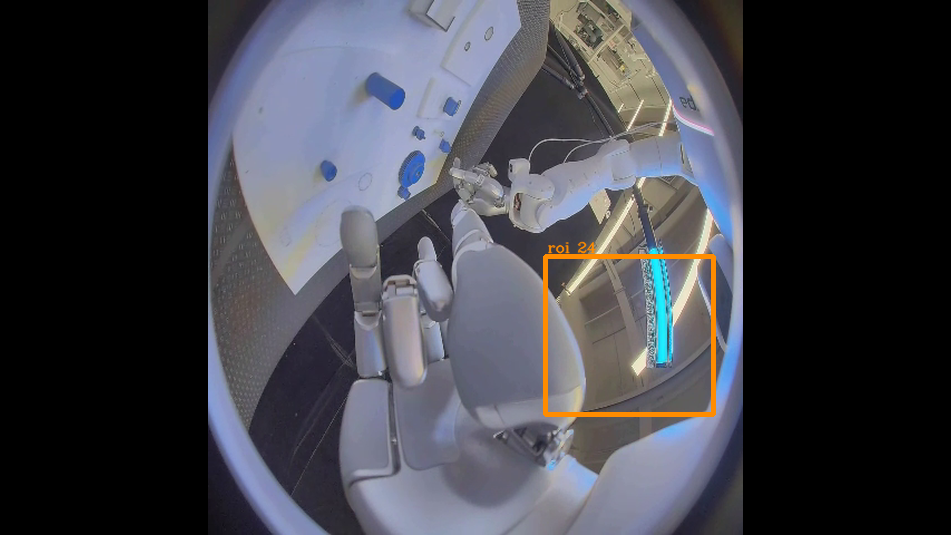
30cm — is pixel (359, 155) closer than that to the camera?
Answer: Yes.
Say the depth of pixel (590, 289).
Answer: 209.1cm.
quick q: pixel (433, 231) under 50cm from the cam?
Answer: No.
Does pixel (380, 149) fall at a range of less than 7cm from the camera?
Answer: No.
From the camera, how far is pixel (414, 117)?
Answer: 16.8cm.
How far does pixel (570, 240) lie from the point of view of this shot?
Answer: 98.5cm.
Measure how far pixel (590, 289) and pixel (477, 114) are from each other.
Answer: 278.7cm.
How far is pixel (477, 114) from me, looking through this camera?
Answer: 32.8cm.
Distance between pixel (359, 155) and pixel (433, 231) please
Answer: 99.5cm.
